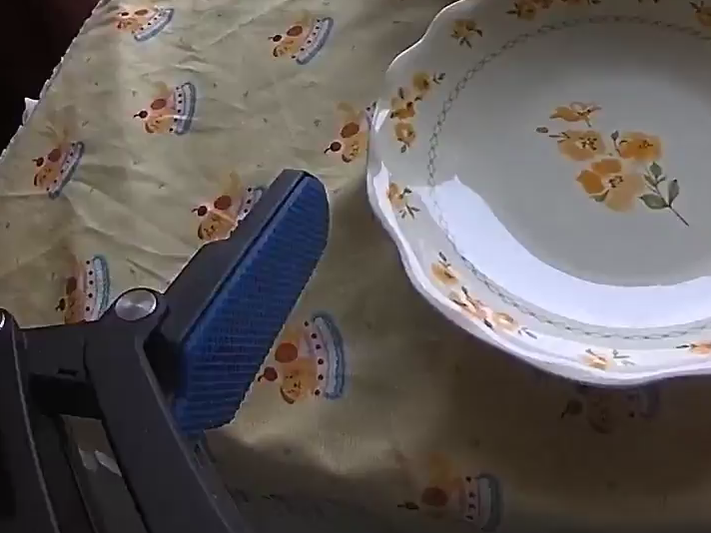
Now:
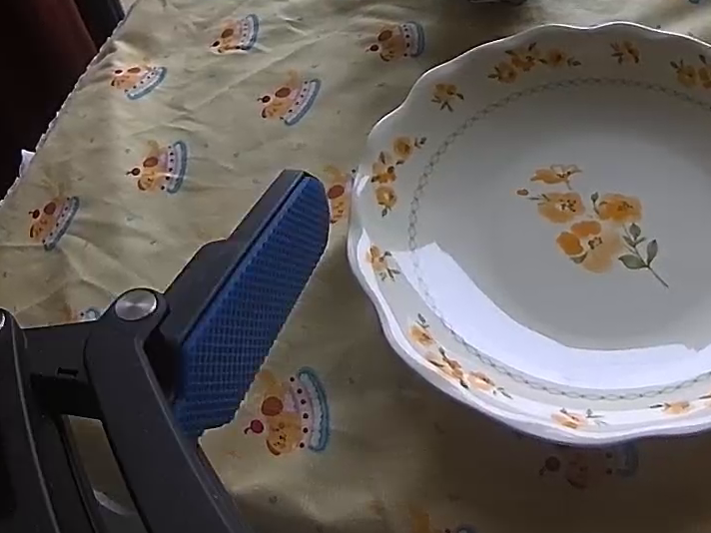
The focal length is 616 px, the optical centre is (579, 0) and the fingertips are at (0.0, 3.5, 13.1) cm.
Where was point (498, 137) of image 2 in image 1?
[517, 74]
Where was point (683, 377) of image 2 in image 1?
[708, 316]
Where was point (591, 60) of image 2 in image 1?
out of view
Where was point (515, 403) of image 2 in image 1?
[540, 343]
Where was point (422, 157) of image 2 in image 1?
[441, 93]
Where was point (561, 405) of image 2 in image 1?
[587, 345]
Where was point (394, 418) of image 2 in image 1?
[413, 361]
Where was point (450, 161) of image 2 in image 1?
[469, 97]
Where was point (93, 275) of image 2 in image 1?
[98, 222]
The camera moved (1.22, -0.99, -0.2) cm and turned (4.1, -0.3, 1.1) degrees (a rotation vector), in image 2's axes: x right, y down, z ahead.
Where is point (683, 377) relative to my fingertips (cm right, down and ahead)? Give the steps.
Same point in image 1: (708, 316)
Lens distortion: large, but it mostly cancels out here
Without the rotation = (708, 316) rotated by (-4.1, 0.3, -1.1) degrees = (723, 372)
Disparity in x = 723 - 683 = 40 px
Pixels from centre = 723 - 579 = 144 px
Depth = (focal length * move right - pixels from centre * move ahead) / disparity = (616 * 1.22 - 144 * (-0.2)) / 40 = (751.52 - (-28.8)) / 40 = 780.32 / 40 = 19.5 cm
Right of the camera ~ 3.8 cm
Down from the camera ~ 14.0 cm
From the fingertips = (right, down, depth) - fingertips = (3.8, 14.0, 19.5) - (0.0, 3.5, 13.1) = (3.8, 10.5, 6.4) cm
Between the fingers? no
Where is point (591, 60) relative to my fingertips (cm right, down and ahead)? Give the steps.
Same point in image 1: out of view, so can't triangulate
Depth ~ 32.7 cm
Right of the camera = (x - centre x) * depth / focal length = (591 - 579) * 32.7 / 616 = 0.6 cm
Down from the camera = (y - centre y) * depth / focal length = (60 - 0) * 32.7 / 616 = 3.2 cm
From the fingertips = (right, down, depth) - fingertips = (0.6, 3.2, 32.7) - (0.0, 3.5, 13.1) = (0.6, -0.3, 19.6) cm
Between the fingers? no
